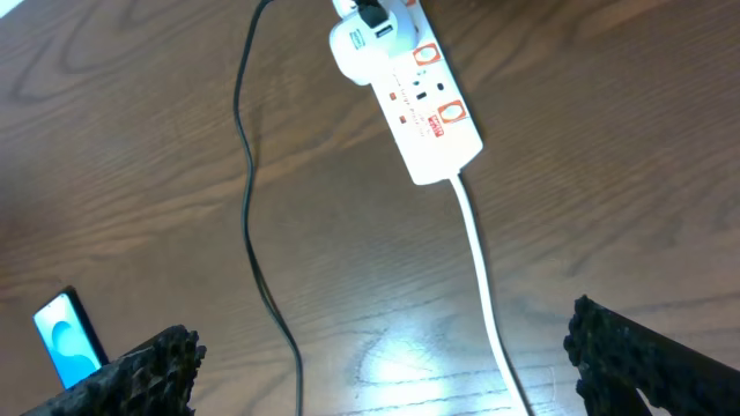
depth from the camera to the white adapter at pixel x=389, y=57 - 29.4 centimeters.
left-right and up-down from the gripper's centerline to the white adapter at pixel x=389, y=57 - 1.6 centimeters to the right and 5.5 centimeters up.
